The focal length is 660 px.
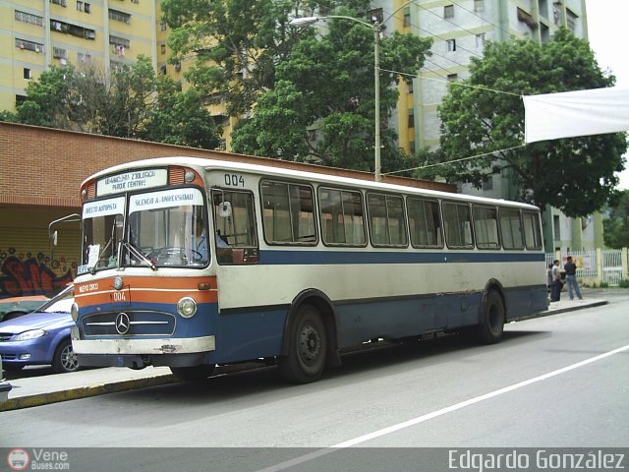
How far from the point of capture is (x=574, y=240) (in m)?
51.4

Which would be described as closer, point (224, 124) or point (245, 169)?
point (245, 169)

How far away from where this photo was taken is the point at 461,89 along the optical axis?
35.0 metres

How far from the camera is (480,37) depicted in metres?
44.4

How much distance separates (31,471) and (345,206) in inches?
250

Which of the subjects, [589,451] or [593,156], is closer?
[589,451]

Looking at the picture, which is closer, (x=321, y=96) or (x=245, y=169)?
(x=245, y=169)

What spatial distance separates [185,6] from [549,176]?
23.1 m

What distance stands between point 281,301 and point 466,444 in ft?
12.9

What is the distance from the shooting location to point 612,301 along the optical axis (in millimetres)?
27812

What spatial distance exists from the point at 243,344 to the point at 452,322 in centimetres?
572

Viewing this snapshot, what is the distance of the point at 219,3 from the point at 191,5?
5.86 feet

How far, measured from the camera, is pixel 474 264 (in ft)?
45.7

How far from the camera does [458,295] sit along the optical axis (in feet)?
43.7

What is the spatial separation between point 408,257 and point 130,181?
5.34 metres

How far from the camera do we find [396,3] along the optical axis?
4722 centimetres

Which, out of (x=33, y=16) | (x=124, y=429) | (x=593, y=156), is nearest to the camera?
(x=124, y=429)

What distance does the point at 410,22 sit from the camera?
157 ft

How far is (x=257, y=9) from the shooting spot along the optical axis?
38656 millimetres

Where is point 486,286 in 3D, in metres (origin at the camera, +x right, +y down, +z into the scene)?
(3.68, 1.09, 14.23)

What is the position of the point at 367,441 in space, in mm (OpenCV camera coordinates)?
(497, 1937, 6270)

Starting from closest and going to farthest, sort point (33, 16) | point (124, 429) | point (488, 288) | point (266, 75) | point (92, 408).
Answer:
point (124, 429) < point (92, 408) < point (488, 288) < point (266, 75) < point (33, 16)

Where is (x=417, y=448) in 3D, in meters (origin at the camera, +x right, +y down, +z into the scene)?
(0.92, 1.91, 5.94)
